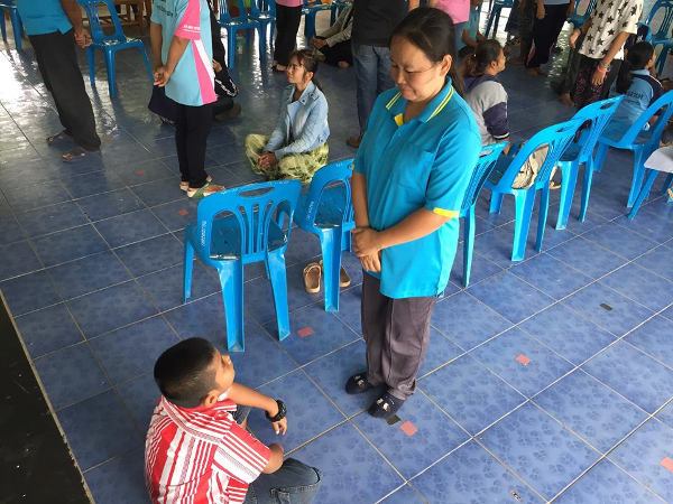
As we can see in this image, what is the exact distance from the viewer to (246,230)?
7.23 ft

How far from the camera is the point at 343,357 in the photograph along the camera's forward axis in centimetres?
241

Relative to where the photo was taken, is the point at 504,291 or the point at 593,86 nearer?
the point at 504,291

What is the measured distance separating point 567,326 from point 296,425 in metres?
1.43

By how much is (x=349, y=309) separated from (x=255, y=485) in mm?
1186

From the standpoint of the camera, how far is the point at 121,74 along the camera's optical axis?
568 cm

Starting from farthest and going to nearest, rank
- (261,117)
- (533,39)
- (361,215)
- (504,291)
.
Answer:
(533,39) → (261,117) → (504,291) → (361,215)

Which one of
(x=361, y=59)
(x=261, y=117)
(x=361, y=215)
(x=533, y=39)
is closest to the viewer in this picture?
(x=361, y=215)

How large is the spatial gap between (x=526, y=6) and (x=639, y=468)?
6295mm

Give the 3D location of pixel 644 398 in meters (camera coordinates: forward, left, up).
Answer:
(2.30, -1.29, -0.61)

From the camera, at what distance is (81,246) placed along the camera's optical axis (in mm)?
3010

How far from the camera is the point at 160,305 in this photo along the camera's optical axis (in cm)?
263

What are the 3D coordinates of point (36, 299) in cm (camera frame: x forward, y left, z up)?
(261, 143, -23)

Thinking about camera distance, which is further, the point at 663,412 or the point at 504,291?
the point at 504,291

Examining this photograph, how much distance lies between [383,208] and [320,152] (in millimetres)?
1684

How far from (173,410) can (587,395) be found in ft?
5.69

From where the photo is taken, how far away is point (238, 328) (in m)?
2.40

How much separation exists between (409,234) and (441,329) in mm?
1107

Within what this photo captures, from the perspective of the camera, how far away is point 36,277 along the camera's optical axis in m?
2.76

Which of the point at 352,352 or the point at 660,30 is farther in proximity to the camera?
the point at 660,30

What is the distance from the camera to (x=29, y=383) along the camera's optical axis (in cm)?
221

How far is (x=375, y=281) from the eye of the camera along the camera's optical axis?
1.96m

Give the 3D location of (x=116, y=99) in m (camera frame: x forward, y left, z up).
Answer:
(5.05, 2.03, 1.41)
